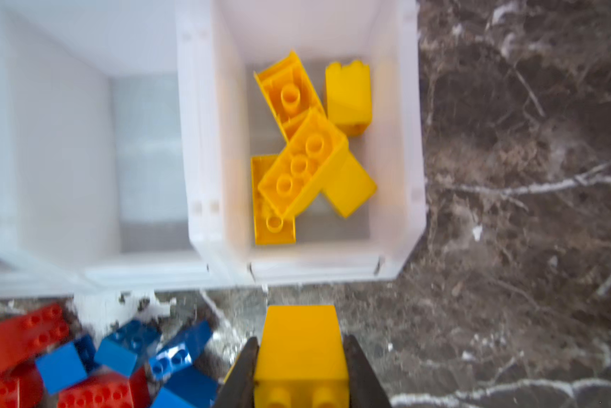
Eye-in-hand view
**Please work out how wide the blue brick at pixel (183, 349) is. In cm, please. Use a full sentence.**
To fit around the blue brick at pixel (183, 349), the fingers should spread 2.5 cm.

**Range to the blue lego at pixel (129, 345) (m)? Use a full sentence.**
In camera coordinates, the blue lego at pixel (129, 345) has a depth of 0.190 m.

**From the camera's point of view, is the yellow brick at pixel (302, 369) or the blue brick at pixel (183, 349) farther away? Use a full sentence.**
Of the blue brick at pixel (183, 349) and the yellow brick at pixel (302, 369), the camera is farther from the blue brick.

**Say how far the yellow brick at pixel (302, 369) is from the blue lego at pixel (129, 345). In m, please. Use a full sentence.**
A string stretched from the yellow brick at pixel (302, 369) to the blue lego at pixel (129, 345) would measure 0.185 m.

